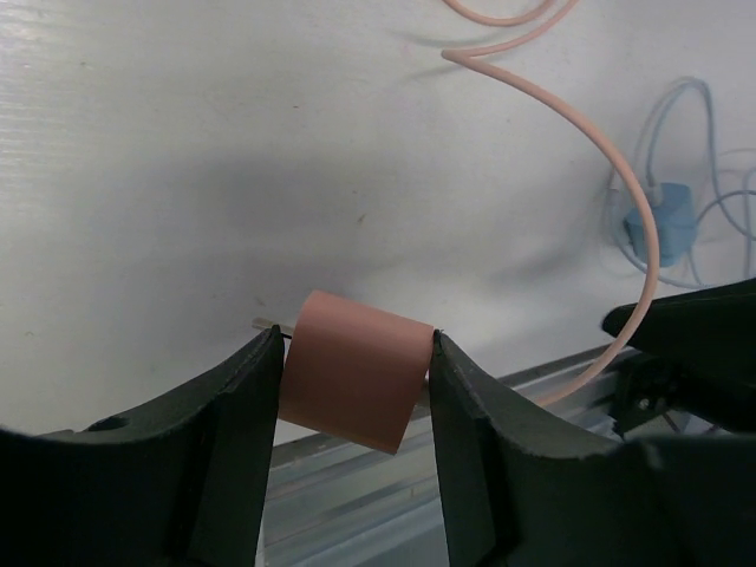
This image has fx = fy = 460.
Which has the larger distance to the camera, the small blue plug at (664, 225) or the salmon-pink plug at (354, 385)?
The small blue plug is the more distant one.

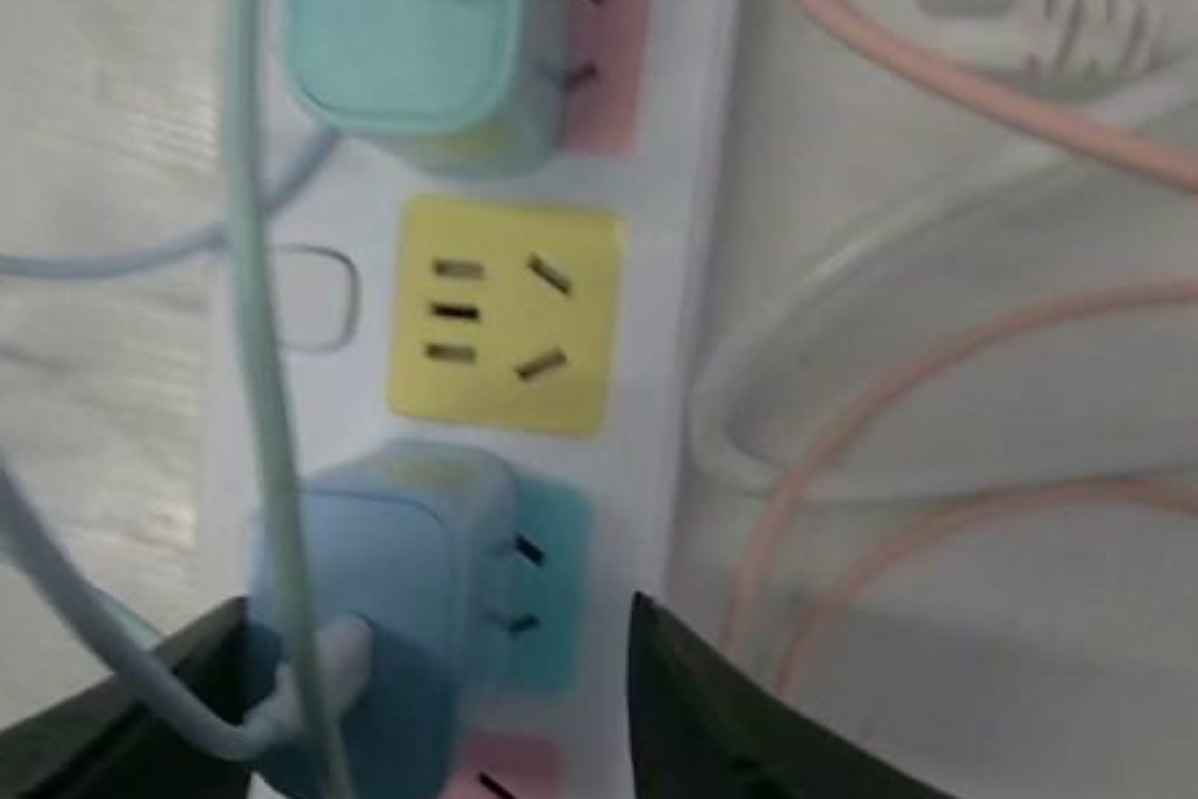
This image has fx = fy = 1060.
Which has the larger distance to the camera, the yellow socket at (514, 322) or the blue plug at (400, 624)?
The yellow socket is the more distant one.

